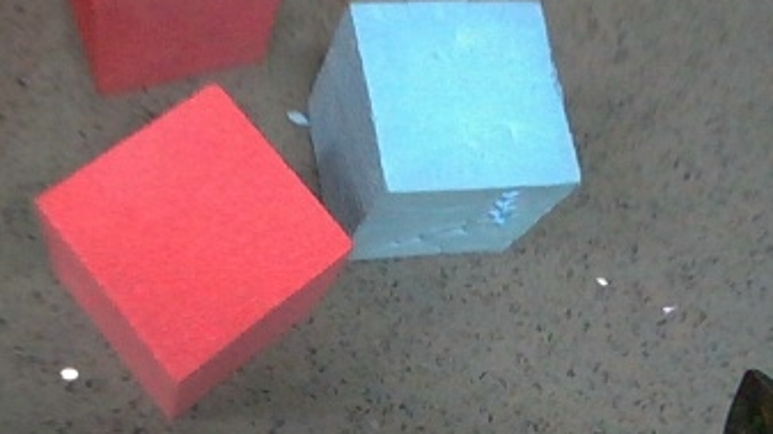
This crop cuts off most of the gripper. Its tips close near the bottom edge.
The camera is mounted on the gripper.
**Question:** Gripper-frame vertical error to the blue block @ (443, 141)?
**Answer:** 0.033 m down

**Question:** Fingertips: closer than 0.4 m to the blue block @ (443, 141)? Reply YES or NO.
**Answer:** YES

